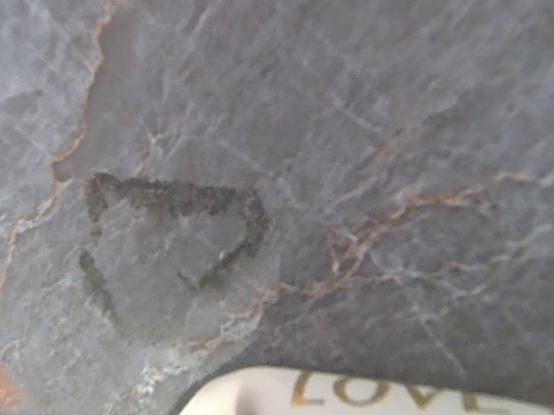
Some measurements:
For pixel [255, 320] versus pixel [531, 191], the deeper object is pixel [255, 320].
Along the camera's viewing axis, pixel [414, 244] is 7.9 cm out.
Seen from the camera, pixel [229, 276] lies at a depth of 9.2 cm.
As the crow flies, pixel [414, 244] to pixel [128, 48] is 6.3 cm.
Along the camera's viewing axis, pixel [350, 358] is 8.9 cm out.
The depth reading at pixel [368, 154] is 7.7 cm.
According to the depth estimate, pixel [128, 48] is 8.4 cm from the camera.
